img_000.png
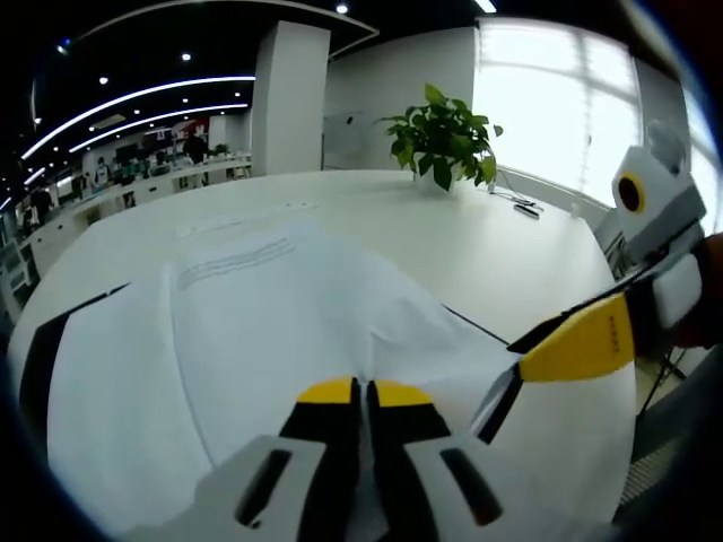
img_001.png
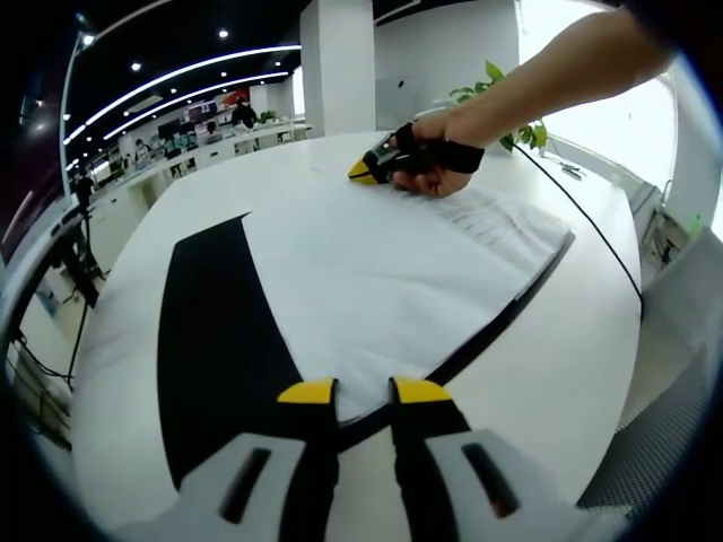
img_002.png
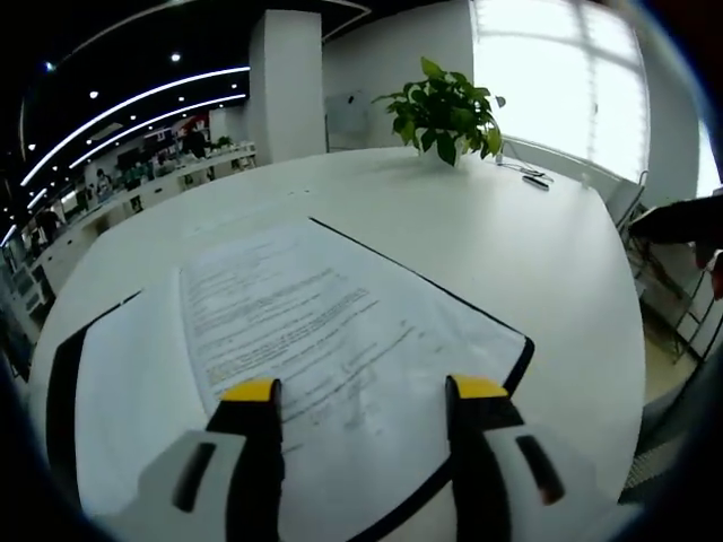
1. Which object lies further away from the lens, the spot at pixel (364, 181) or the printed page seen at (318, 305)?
That would be the spot at pixel (364, 181).
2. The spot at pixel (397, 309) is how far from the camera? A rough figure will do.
Around 167 millimeters.
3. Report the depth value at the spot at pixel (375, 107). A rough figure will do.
2513 millimeters or so.
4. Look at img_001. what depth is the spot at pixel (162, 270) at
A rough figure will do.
Looks like 215 millimeters.
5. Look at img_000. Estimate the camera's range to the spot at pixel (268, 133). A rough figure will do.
Close to 2168 millimeters.
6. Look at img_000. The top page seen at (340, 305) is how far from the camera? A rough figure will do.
The camera is 177 millimeters from the top page seen at (340, 305).
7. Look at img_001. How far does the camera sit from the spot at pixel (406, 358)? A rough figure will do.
That's 131 millimeters.
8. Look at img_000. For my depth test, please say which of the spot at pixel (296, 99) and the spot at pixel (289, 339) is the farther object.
The spot at pixel (296, 99) is the farther one.
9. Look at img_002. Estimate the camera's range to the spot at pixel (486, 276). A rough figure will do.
It's 214 millimeters away.
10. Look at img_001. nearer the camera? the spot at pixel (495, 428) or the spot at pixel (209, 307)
The spot at pixel (495, 428), I think.
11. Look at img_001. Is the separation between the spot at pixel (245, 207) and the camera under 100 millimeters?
No.
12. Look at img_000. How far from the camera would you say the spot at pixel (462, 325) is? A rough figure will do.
The camera is 162 millimeters from the spot at pixel (462, 325).
